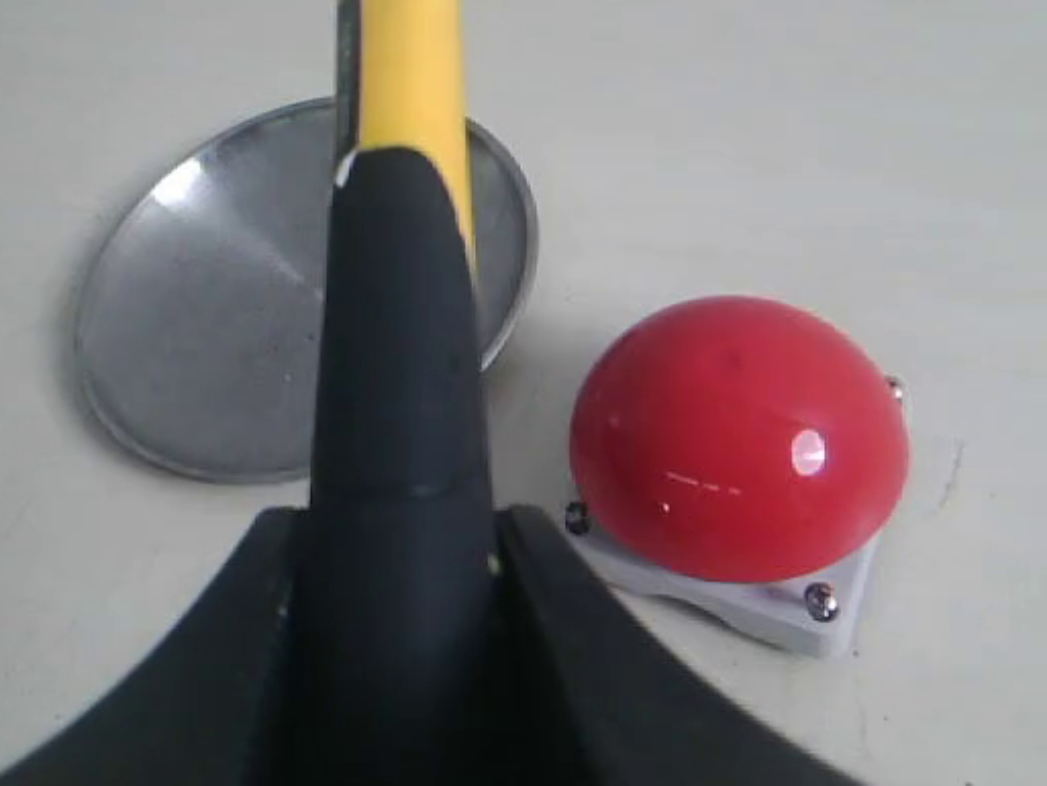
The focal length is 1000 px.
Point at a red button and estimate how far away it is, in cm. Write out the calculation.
Position in the image: (737, 439)
Opposite edges: (696, 577), (786, 306)
Apparent size = √((786 - 696)² + (577 - 306)²) = 286 px
Physical size ≈ 8.0 cm
Depth = focal length · physical size / apparent size = 1000 · 8.0 / 286 = 28.0 cm
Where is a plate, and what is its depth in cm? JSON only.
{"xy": [221, 317], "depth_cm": 43.2}
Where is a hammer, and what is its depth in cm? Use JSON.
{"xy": [399, 256], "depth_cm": 10.8}
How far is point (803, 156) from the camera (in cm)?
40.5
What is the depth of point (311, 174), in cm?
46.8
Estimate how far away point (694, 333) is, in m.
0.283
